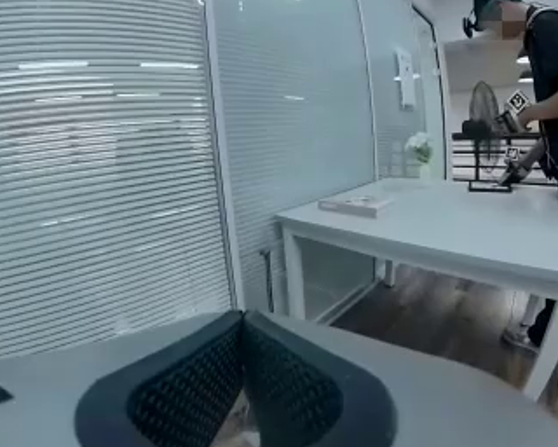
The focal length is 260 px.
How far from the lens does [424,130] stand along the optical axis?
7.147 feet

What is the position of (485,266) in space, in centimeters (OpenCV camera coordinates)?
(47.3, 10.8, 53.7)

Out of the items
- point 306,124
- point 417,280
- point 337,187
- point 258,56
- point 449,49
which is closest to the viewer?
point 258,56

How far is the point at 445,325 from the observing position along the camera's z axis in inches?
52.46

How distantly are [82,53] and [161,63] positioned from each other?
23.8 centimetres

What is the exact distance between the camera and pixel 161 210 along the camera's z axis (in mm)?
767

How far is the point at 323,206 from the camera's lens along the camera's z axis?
41.47 inches

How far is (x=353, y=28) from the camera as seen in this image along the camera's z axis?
1.288 metres

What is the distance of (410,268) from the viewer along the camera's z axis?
6.503 feet

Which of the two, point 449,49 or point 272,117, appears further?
point 449,49

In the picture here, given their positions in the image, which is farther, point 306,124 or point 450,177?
point 450,177

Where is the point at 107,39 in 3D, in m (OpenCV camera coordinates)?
(-0.488, -0.521, 0.552)

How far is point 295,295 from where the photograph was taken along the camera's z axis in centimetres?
110.5

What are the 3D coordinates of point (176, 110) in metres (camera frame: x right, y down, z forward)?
(-0.319, -0.351, 0.742)

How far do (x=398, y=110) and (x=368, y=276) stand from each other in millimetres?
1185

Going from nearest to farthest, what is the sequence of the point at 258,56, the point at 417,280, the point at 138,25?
the point at 138,25
the point at 258,56
the point at 417,280

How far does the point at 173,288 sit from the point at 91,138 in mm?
533

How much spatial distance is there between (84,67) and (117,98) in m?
0.132

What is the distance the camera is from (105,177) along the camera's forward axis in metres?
0.637

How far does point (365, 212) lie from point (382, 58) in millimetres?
1300

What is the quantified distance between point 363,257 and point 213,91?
1306 mm

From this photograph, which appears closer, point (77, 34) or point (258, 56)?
point (77, 34)

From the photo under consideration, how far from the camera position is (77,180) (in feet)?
1.929
